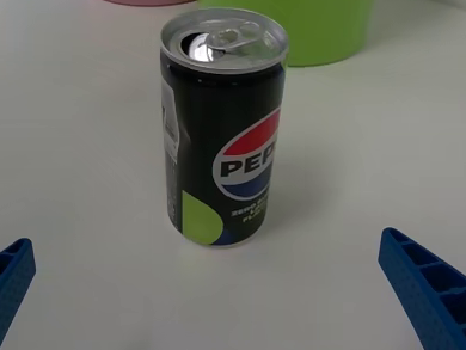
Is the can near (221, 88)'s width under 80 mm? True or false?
True
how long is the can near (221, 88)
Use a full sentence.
At full length, the can near (221, 88) measures close to 112 mm.
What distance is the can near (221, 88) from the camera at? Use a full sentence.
The can near (221, 88) lies at roughly 174 mm from the camera.
